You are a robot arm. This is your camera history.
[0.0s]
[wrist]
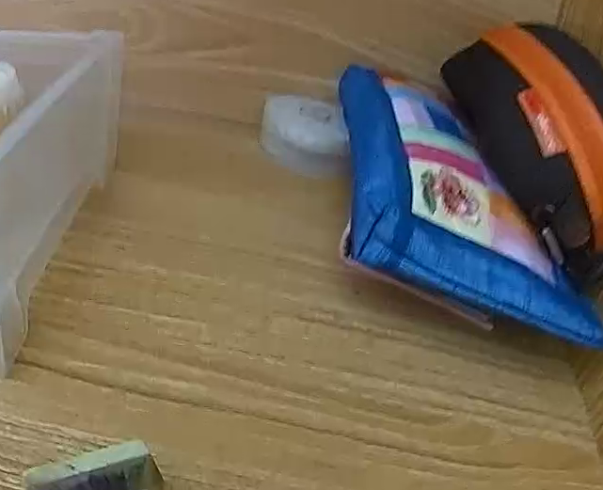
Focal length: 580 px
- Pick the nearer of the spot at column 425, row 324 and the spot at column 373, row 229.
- the spot at column 373, row 229
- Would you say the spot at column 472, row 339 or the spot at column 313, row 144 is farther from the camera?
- the spot at column 313, row 144
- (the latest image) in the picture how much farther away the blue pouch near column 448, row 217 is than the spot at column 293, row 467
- 4.9cm
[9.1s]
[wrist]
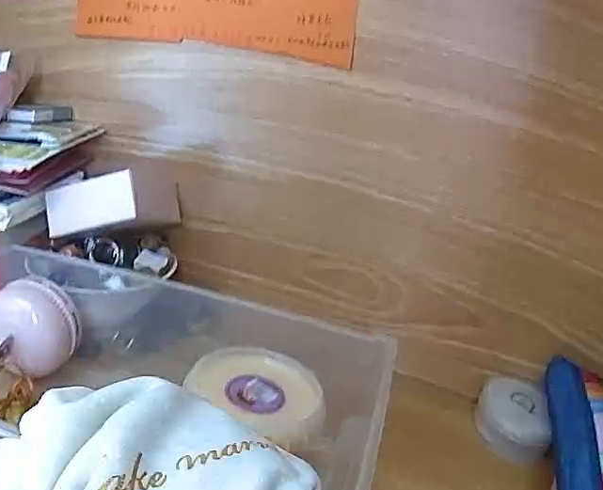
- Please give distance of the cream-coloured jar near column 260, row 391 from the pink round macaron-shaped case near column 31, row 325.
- 14.8cm
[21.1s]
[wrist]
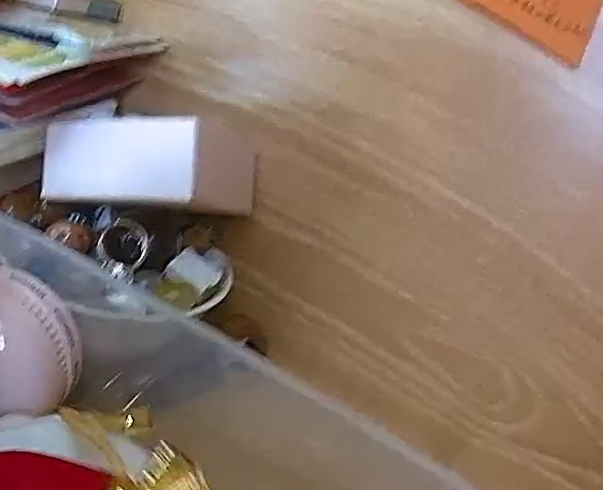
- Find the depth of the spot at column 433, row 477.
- 17.6cm
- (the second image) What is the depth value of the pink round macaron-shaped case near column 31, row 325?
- 31.3cm
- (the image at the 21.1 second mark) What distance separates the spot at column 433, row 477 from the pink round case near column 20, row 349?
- 14.4cm
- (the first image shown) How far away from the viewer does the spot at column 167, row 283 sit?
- 23.5cm
